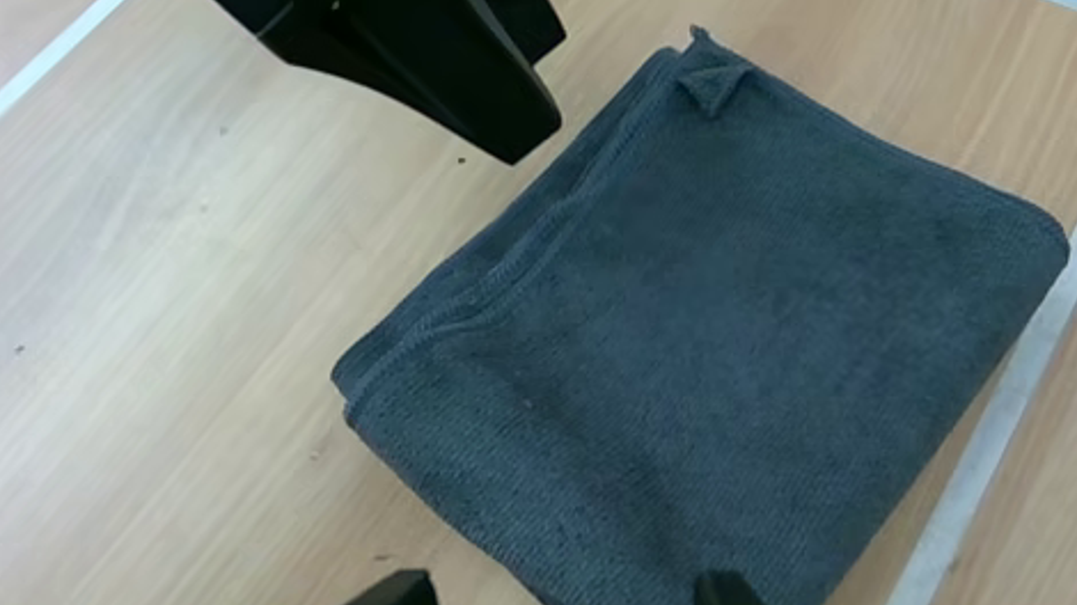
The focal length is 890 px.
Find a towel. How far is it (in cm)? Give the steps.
Location: (702, 354)
Endpoints: (504, 565), (916, 156)
Span in the image = sqrt((916 - 504)^2 + (565 - 156)^2) = 581 px
Physical span: about 20.6 cm
Distance from the camera = focal length * physical span / span in the image = 890 * 20.6 / 581 = 31.6 cm
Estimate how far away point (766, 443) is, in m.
0.30
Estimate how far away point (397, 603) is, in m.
0.11
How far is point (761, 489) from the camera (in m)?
0.29
